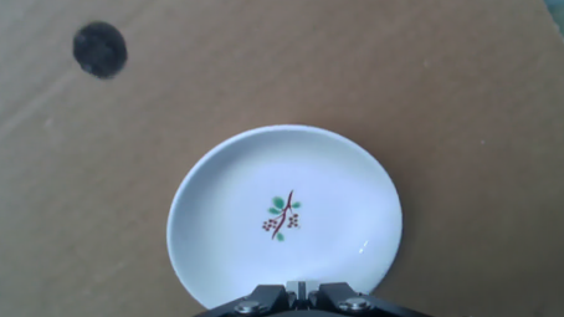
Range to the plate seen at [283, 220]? Around 0.243 metres.
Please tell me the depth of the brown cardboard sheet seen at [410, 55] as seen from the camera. Around 0.235 metres.
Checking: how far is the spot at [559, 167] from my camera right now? Around 0.265 metres.
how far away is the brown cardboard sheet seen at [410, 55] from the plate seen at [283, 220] Around 0.089 metres.
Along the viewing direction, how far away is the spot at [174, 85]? Around 0.234 metres.
